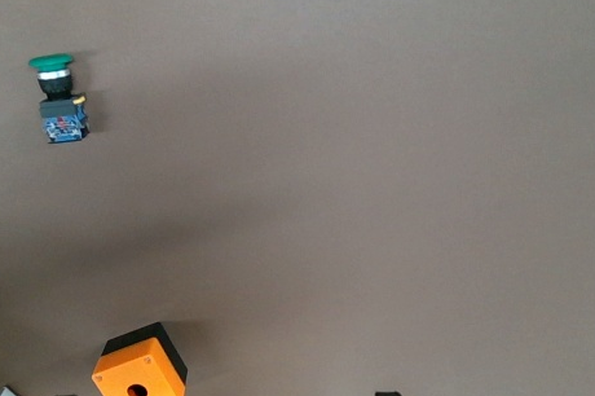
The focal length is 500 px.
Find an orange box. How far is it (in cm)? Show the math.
Pixel: (141, 372)
Endpoints: (103, 395), (180, 357)
Size in pixels = √((180 - 103)² + (395 - 357)²) = 86 px
True size ≈ 9.2 cm
Distance from the camera = focal length · true size / size in pixels = 500 · 9.2 / 86 = 53.5 cm
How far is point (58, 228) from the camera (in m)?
0.537
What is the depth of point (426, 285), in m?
0.570
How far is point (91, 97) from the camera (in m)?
0.490
